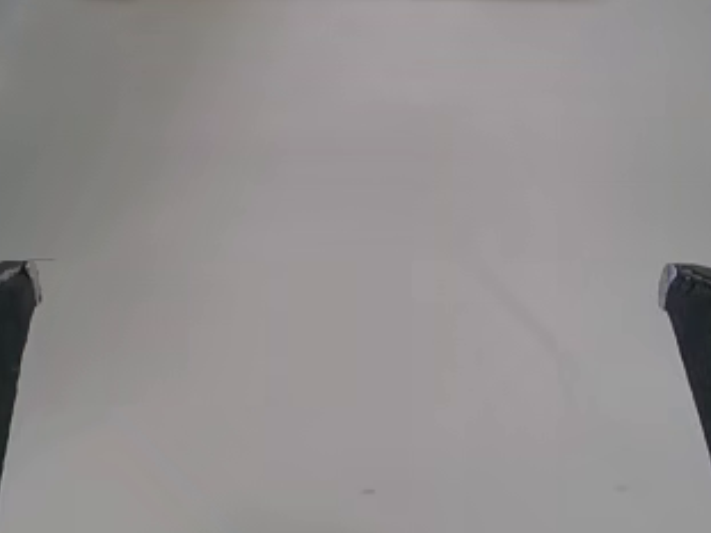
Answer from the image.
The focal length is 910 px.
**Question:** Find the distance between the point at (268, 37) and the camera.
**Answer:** About 204mm

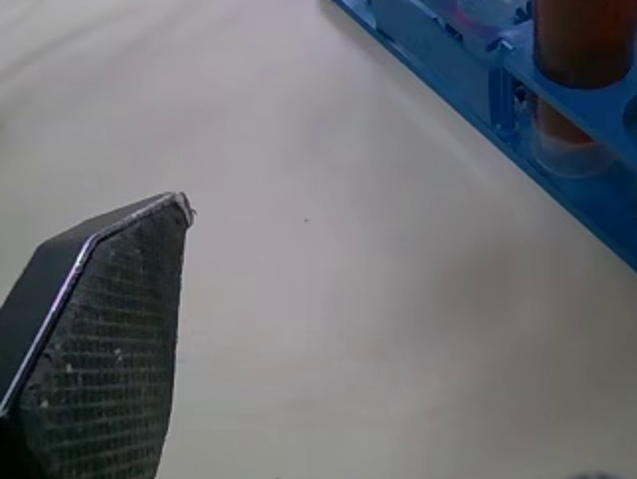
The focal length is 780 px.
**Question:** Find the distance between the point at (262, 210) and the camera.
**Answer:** About 255mm

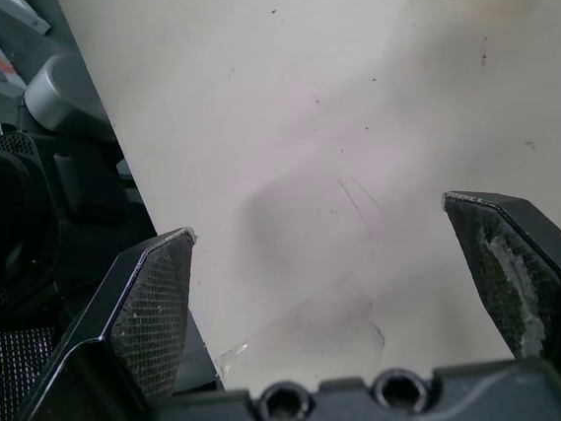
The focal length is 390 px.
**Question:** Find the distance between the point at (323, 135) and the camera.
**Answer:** About 137mm

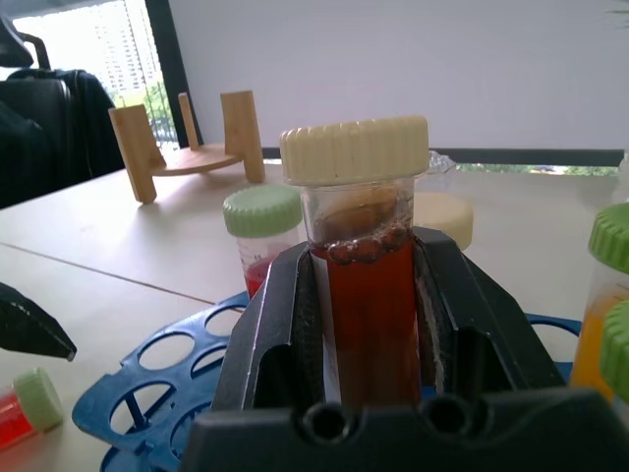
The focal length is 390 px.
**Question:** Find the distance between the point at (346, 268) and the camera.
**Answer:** About 81mm

